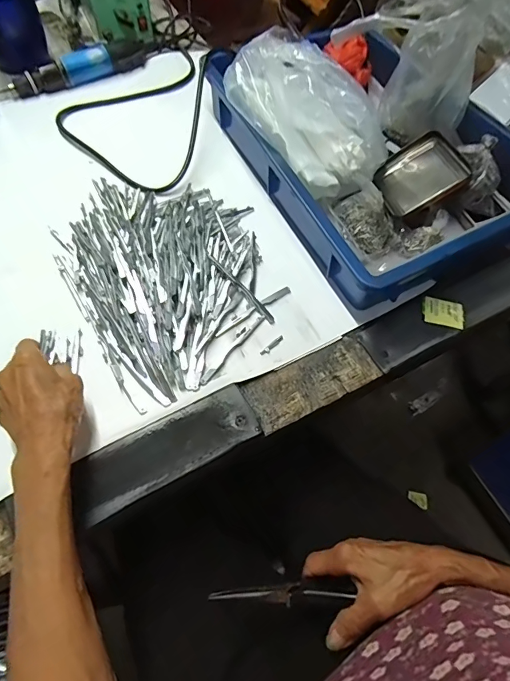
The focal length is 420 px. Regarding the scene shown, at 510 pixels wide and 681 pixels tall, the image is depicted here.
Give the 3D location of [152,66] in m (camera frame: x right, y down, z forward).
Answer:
(-0.171, -0.456, 0.705)

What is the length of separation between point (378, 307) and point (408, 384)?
711mm

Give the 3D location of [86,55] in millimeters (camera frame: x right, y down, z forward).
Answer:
(-260, -439, 652)

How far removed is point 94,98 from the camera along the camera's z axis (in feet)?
2.17

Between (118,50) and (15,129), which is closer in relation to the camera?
(15,129)

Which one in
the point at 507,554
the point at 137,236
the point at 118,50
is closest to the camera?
the point at 137,236

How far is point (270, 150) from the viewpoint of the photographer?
496mm

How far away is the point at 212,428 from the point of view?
1.256 feet

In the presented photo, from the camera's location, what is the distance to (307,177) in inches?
19.50

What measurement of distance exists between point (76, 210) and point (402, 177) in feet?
1.36

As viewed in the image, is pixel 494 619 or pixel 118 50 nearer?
pixel 494 619

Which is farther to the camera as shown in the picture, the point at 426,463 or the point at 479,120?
the point at 426,463

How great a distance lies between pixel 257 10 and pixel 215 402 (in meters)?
1.05

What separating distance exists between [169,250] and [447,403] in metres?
0.96

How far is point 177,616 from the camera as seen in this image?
0.46 m

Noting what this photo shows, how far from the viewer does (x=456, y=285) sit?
1.614 feet

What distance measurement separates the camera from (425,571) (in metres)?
0.34

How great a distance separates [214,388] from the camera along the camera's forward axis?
40.8 centimetres

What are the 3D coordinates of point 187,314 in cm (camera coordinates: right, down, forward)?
(-7.0, -2.7, 44.2)

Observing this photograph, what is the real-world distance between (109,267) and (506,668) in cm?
46.1

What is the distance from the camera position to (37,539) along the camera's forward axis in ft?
0.89

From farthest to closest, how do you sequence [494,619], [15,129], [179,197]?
[15,129] → [179,197] → [494,619]

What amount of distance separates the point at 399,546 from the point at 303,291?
27.1 cm
